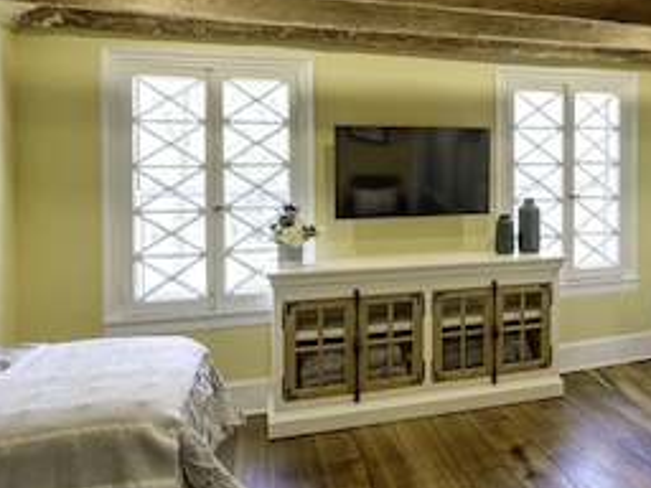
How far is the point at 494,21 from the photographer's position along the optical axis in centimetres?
314

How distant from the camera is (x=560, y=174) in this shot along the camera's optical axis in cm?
397

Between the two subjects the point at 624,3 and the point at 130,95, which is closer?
the point at 624,3

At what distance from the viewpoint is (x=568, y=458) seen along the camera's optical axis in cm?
287

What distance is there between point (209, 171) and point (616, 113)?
104 inches

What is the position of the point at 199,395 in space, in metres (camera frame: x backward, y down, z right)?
(-2.48, 0.51, -0.37)

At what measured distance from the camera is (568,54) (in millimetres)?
3701

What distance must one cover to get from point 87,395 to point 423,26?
211 centimetres

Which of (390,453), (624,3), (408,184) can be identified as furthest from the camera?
(408,184)

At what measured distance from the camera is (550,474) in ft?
9.09

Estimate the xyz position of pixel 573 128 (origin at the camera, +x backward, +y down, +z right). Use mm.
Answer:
(-3924, -790, 1693)

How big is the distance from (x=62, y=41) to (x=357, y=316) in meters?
2.13

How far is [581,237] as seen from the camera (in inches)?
158

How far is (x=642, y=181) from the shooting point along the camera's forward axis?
396 centimetres

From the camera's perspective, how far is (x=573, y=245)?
401cm

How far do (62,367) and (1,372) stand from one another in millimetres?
235

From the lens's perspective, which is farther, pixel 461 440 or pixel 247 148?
pixel 247 148

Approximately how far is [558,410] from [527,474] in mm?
763

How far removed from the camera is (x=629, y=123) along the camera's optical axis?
3910 millimetres

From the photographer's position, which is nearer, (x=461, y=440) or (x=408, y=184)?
(x=461, y=440)

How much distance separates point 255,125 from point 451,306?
155 cm

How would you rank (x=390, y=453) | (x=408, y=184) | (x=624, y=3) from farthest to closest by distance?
(x=408, y=184)
(x=390, y=453)
(x=624, y=3)

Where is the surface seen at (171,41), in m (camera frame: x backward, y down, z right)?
(-3.76, -1.14, -0.77)
